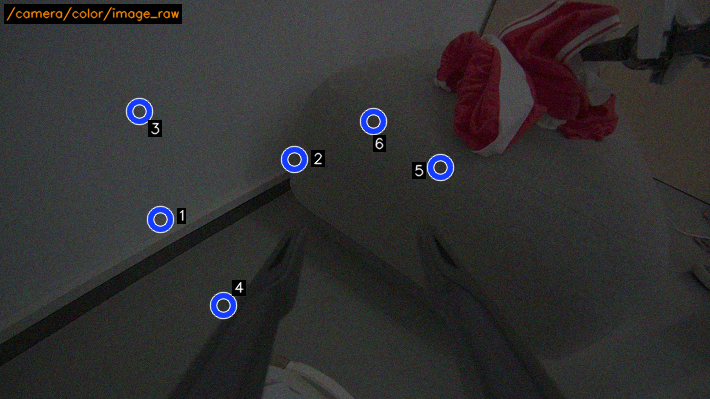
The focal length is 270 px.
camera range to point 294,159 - 49.2 cm
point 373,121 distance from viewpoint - 38.3 cm
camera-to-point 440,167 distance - 34.9 cm
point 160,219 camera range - 45.0 cm
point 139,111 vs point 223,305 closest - point 139,111
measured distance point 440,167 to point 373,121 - 11.5 cm
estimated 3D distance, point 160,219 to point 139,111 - 18.6 cm
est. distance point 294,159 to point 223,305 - 28.6 cm
